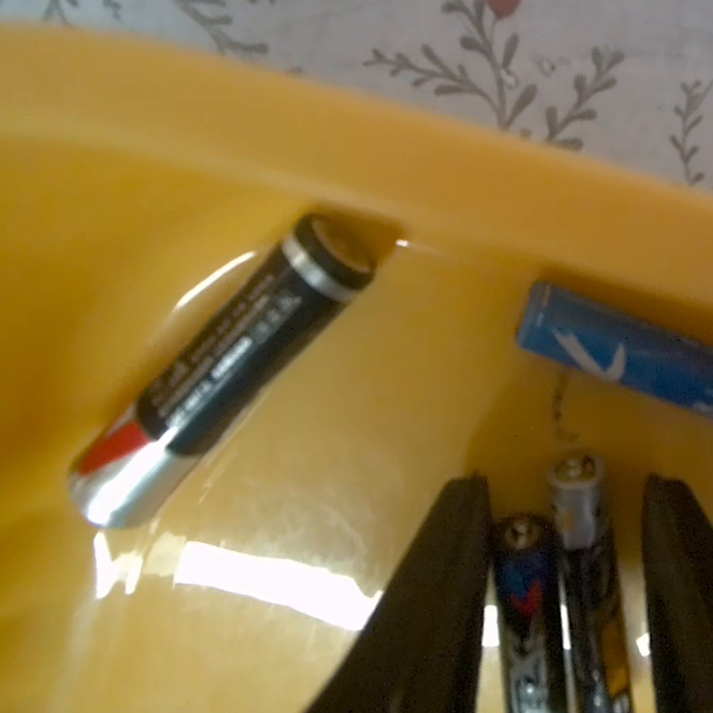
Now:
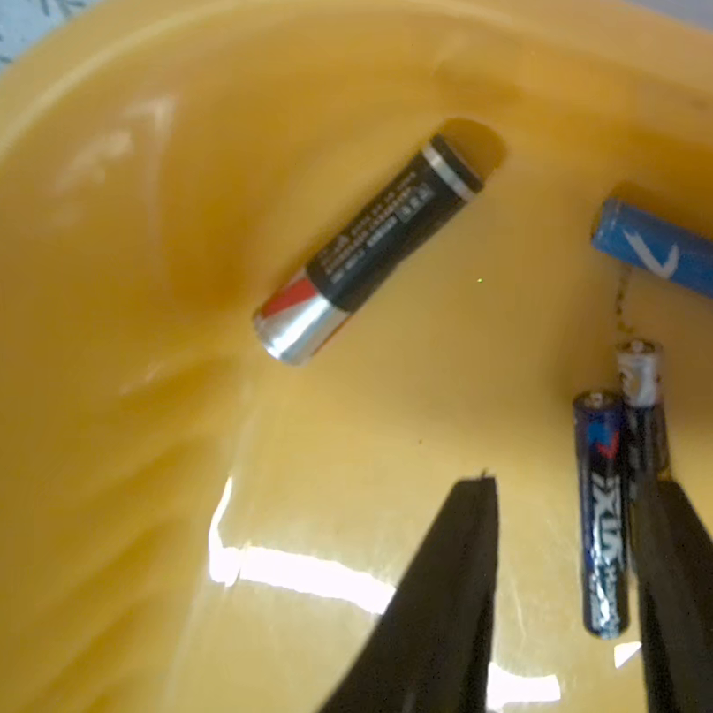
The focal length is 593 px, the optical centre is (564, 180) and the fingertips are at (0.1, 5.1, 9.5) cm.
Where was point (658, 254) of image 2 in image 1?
[600, 356]
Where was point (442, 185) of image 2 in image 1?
[309, 291]
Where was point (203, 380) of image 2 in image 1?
[15, 544]
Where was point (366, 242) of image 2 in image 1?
[210, 372]
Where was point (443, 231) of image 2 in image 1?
[317, 340]
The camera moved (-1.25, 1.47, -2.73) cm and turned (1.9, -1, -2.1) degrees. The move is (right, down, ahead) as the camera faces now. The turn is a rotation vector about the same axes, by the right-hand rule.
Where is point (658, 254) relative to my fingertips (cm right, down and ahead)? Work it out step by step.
In image 1: (600, 356)
Lens distortion: small
Without the rotation = (600, 356) rotated by (-1.9, 1, 2.1) degrees = (604, 379)
Parallax in y = 379 - 254 = 125 px
Pixels from centre = 379 - 180 = 199 px
Depth = (focal length * move down - pixels from centre * move ahead) / parallax = (593 * 1.47 - 199 * (-2.73)) / 125 = (871.71 - (-543.27)) / 125 = 1414.98 / 125 = 11.3 cm
Right of the camera = (x - centre x) * depth / focal length = (658 - 564) * 11.3 / 593 = 1.8 cm
Down from the camera = (y - centre y) * depth / focal length = (254 - 180) * 11.3 / 593 = 1.4 cm
Offset = (right, down, depth) - fingertips = (1.8, 1.4, 11.3) - (0.1, 5.1, 9.5) = (1.7, -3.7, 1.8) cm
Between the fingers? no
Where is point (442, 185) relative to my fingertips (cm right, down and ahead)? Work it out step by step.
In image 1: (309, 291)
Lens distortion: small
Without the rotation = (309, 291) rotated by (-1.9, 1, 2.1) degrees = (315, 301)
Parallax in x = 315 - 442 = -127 px
Pixels from centre = 315 - 564 = -249 px
Depth = (focal length * move right - pixels from centre * move ahead) / parallax = (593 * (-1.25) - (-249) * (-2.73)) / (-127) = (-741.25 - 679.77) / (-127) = -1421.02 / (-127) = 11.2 cm
Right of the camera = (x - centre x) * depth / focal length = (442 - 564) * 11.2 / 593 = -2.3 cm
Down from the camera = (y - centre y) * depth / focal length = (185 - 180) * 11.2 / 593 = 0.1 cm
Offset = (right, down, depth) - fingertips = (-2.3, 0.1, 11.2) - (0.1, 5.1, 9.5) = (-2.4, -5.0, 1.7) cm
Between the fingers? no
